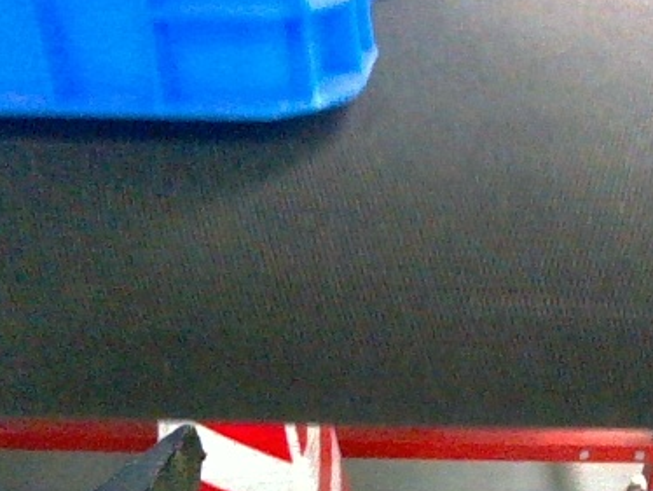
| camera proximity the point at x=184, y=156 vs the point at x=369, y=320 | the point at x=369, y=320 |
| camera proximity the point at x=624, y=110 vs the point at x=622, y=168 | the point at x=622, y=168 |
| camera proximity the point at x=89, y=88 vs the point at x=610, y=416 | the point at x=610, y=416 |
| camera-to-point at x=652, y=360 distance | 7 inches |
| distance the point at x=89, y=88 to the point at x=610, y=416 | 6 inches |
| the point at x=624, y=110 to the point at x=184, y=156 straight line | 6 inches |
